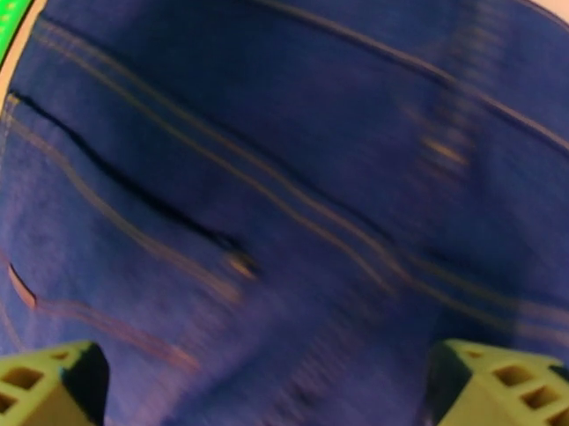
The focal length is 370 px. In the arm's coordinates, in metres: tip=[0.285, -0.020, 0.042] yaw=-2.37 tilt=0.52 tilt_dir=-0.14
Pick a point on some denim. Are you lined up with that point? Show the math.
Denim: at (297, 154)
Going straight down, the gripper lands at: (301, 330)
Error right in the picture: about -0.003 m
Error up in the picture: about 0.056 m
Picture right, in the arm's axes = (cos(yaw), sin(yaw)) = (cos(-2.37), sin(-2.37)) = (-0.717, -0.697)
Picture up, in the arm's axes = (-sin(yaw), cos(yaw)) = (0.697, -0.717)
Move = error right * picture right + error up * picture up = -0.003 * (-0.717, -0.697) + 0.056 * (0.697, -0.717) = (0.041, -0.038) m
Target = tip + move = (0.285, -0.020) + (0.041, -0.038) = (0.326, -0.058) m
Length of the move = sqrt(0.041^2 + (-0.038)^2) = 0.056 m
Lined up (within 0.02 m)? 0.056 >= 0.02, so no
